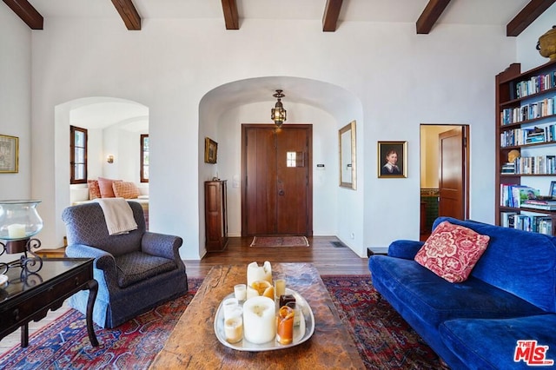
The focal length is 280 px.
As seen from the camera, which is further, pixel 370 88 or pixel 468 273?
pixel 370 88

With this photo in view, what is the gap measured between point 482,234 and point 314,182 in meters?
3.59

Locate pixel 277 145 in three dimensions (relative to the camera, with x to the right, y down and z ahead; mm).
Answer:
(-9, -786, 5566)

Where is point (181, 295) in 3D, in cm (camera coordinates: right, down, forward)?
(-95, 109, 276)

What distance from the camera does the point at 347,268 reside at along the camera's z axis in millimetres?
3617

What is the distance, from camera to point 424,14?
3.87 m

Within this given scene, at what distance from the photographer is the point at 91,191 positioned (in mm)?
6129

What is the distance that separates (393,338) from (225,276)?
133cm

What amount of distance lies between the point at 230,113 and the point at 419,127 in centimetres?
335

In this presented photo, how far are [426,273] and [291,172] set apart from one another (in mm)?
3683

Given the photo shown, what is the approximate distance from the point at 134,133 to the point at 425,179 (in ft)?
23.2

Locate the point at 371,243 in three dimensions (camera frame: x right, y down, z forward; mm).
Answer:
(1371, 861, 4109)

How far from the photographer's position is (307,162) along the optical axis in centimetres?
559

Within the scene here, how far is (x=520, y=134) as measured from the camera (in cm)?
380

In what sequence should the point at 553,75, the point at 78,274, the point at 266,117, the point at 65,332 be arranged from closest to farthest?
the point at 78,274, the point at 65,332, the point at 553,75, the point at 266,117

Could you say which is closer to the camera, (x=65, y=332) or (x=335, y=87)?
(x=65, y=332)

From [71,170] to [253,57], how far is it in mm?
4697

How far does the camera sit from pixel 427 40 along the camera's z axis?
13.5 feet

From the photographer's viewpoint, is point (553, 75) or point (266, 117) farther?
point (266, 117)

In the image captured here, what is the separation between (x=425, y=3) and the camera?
3.81 meters

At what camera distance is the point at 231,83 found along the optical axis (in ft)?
13.5

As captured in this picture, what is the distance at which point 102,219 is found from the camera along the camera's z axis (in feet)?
8.59

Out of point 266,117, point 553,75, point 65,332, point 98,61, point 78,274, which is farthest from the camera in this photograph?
point 266,117
